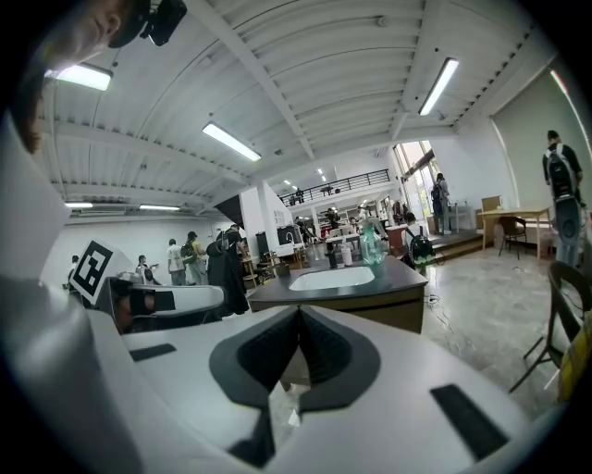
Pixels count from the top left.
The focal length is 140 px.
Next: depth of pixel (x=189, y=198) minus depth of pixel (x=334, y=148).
approximately 0.56m
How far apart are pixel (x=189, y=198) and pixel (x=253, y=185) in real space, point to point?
approximately 2.03m
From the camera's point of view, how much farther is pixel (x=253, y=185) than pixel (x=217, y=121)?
approximately 2.05m
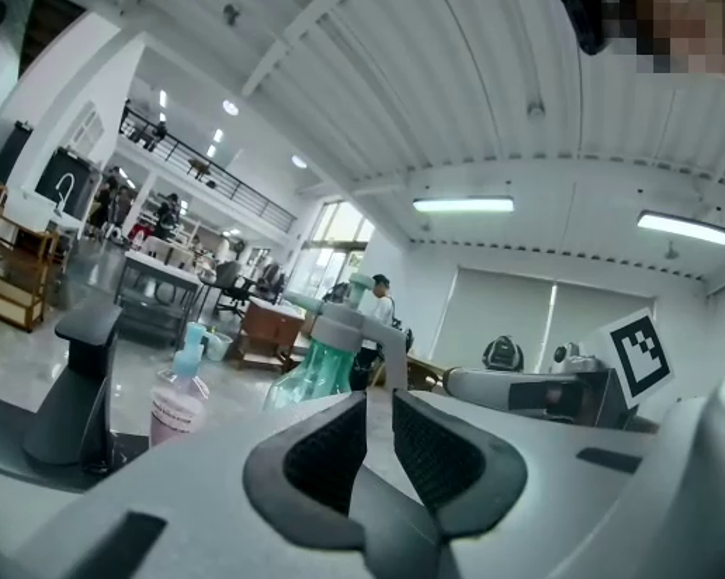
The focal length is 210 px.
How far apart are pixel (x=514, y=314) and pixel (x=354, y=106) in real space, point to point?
approximately 3.66m
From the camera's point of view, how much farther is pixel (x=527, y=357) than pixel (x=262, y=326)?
approximately 0.48m
